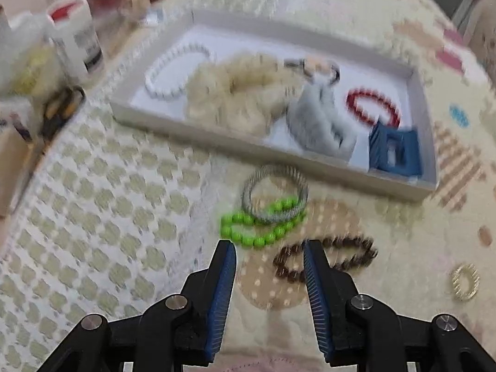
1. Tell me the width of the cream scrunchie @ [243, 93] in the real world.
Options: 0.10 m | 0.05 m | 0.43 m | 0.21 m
0.10 m
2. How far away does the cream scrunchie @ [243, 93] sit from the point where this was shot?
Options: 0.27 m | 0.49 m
0.27 m
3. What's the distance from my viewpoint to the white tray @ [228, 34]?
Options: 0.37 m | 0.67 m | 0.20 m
0.37 m
